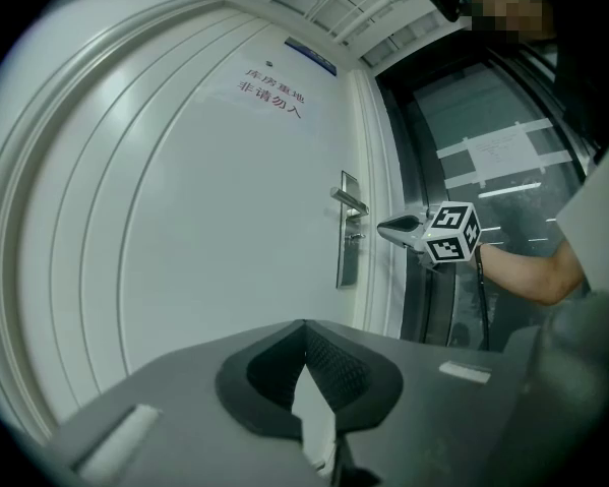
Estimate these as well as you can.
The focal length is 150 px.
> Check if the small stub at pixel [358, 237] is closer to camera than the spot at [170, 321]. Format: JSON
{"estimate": false}
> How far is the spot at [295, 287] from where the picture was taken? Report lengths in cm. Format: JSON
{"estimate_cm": 31.3}
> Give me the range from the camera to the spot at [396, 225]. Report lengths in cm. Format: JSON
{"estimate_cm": 30.3}
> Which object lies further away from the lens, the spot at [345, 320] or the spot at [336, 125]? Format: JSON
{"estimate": "spot at [336, 125]"}
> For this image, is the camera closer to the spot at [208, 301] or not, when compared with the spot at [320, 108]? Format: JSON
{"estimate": true}
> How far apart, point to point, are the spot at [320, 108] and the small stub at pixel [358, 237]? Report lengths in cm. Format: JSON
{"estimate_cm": 44.2}
